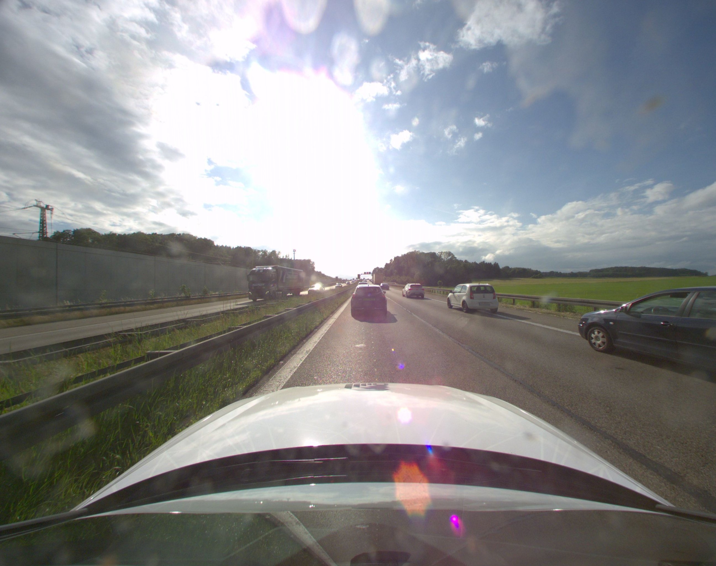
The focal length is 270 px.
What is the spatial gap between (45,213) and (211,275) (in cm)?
2366

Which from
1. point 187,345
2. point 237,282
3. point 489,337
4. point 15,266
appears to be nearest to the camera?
point 187,345

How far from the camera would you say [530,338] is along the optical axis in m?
7.03

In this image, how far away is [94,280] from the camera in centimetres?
2488

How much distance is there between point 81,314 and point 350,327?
20076mm

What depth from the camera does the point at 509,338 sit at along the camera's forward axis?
23.5 feet

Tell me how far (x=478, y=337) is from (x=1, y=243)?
30.6 m

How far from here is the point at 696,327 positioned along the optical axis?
13.6 feet

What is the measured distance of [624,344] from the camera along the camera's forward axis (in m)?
5.24

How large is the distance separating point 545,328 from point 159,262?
129 feet

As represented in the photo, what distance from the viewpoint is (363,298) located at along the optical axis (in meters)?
12.5

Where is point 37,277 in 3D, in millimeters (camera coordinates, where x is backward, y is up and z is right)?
(-20528, 285, -24930)

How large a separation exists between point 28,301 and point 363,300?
85.3 feet

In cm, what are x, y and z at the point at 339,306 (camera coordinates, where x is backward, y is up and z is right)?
(-1807, -167, -156)

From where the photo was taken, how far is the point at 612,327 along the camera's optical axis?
18.0 ft

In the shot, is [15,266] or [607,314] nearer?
[607,314]

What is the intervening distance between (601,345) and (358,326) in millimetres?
6462

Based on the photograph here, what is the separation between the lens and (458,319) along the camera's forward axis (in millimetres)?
11181

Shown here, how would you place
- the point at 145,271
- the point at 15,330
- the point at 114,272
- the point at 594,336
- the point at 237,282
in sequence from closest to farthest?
1. the point at 594,336
2. the point at 15,330
3. the point at 114,272
4. the point at 145,271
5. the point at 237,282

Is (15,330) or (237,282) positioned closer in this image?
(15,330)

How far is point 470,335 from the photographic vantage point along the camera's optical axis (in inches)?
304

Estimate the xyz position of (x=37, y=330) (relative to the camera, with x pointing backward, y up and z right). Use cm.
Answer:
(-1226, -222, -1488)

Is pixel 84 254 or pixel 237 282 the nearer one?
pixel 84 254
